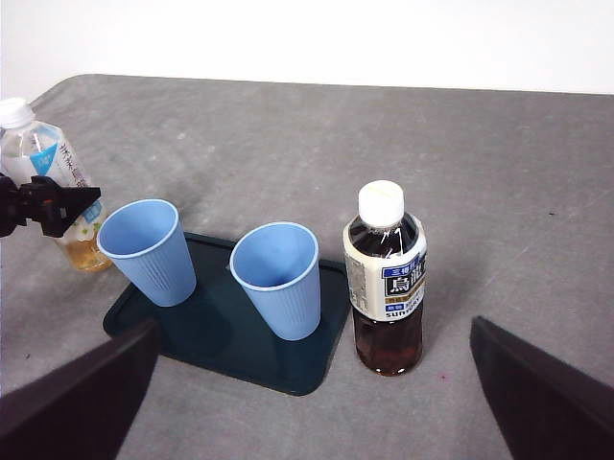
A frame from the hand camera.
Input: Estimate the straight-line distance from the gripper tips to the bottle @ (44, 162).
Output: approx 0.44 meters
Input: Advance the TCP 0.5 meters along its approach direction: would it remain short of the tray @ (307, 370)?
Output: No.
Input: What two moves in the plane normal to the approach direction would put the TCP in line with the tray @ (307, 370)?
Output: It needs 0.01 meters left and 0.21 meters down.
